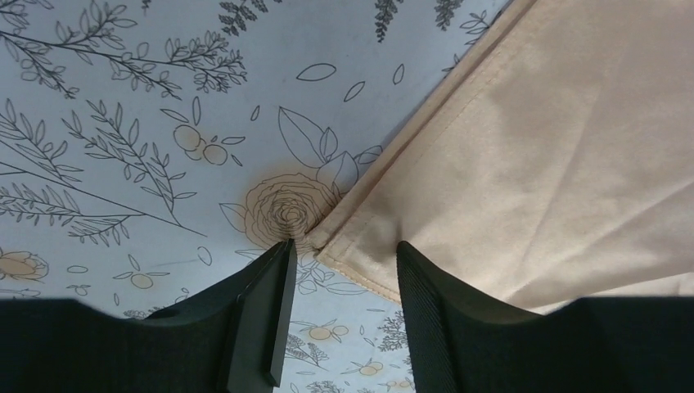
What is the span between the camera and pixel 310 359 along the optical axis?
0.649 feet

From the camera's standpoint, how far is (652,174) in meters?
0.142

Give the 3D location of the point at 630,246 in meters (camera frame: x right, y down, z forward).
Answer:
(0.131, 0.022, 0.162)

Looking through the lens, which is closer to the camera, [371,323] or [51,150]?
[51,150]

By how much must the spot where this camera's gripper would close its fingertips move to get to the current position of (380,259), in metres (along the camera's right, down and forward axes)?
(0.016, 0.008, 0.007)

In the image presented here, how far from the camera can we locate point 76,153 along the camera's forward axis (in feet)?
0.392

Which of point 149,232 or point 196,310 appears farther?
point 149,232

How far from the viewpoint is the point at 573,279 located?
0.564ft

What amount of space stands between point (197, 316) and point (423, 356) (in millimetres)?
58

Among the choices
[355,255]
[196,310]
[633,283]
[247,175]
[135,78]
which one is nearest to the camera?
[196,310]

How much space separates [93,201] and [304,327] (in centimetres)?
11.0

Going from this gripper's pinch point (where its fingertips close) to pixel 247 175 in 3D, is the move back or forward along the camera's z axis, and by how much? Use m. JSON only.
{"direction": "back", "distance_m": 0.020}

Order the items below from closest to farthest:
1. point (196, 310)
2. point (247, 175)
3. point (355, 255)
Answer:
point (196, 310) → point (247, 175) → point (355, 255)

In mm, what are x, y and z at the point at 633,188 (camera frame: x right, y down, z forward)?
(118, -5, 145)

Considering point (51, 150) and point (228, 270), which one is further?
point (228, 270)

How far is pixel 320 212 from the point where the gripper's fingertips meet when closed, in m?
0.018

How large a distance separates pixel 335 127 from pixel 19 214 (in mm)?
124

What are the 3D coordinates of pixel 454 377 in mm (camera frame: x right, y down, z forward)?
(20, 33, 65)

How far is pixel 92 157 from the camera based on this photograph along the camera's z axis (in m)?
0.121

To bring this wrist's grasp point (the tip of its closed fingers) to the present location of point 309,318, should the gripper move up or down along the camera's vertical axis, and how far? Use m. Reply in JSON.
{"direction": "down", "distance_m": 0.041}

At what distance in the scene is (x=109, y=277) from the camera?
15.3 centimetres

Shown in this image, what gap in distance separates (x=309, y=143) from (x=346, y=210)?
0.101 feet

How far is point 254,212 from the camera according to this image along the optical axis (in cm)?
13.9

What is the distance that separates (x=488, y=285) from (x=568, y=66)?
10.1 cm

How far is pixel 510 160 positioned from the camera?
0.133 metres

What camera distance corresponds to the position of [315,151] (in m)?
0.126
